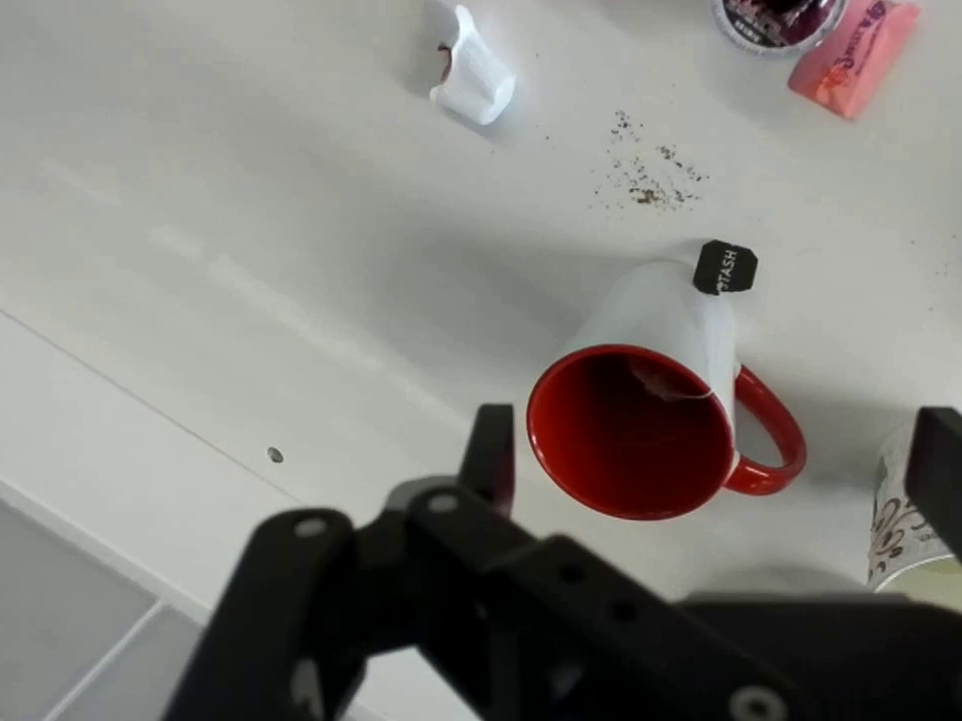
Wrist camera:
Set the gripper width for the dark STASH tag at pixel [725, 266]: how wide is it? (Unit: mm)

I'd put it at 30 mm.

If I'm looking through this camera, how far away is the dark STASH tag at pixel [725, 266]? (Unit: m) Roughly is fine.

Estimated at 0.36 m.

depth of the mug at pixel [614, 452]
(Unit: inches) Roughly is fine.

The camera is 14 in from the mug at pixel [614, 452].

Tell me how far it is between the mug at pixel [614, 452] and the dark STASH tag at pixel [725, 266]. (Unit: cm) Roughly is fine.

Estimated: 11 cm.

